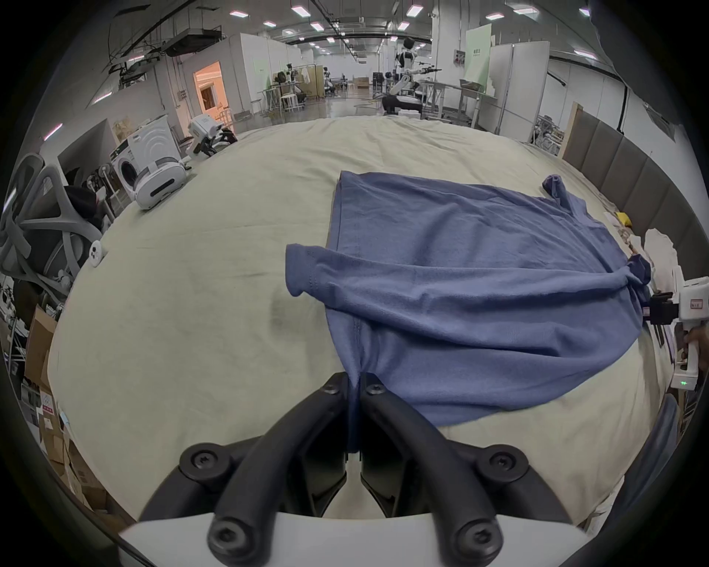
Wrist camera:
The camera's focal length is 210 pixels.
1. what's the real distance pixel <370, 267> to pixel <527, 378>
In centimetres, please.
16.4 cm
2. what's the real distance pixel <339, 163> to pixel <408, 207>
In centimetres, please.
18.6 cm
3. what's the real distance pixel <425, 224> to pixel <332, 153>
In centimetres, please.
28.7 cm
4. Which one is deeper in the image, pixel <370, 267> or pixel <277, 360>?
pixel <370, 267>
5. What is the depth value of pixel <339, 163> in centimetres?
34.6 cm
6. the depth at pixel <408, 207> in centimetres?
24.7 cm
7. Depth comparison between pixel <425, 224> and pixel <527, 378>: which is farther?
pixel <425, 224>
